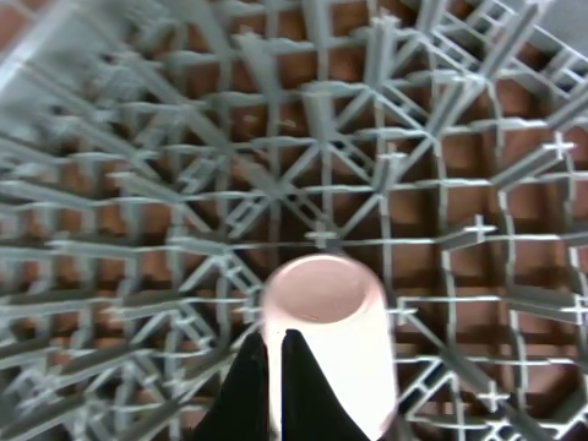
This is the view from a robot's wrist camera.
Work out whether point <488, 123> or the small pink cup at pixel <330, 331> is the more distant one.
Point <488, 123>
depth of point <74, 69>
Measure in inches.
11.8 inches
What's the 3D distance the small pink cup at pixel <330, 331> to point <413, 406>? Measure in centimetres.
11.6 centimetres
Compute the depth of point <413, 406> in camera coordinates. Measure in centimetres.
25.0 centimetres
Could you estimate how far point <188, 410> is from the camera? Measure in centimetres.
27.6 centimetres
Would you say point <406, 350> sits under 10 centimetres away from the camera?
Nope
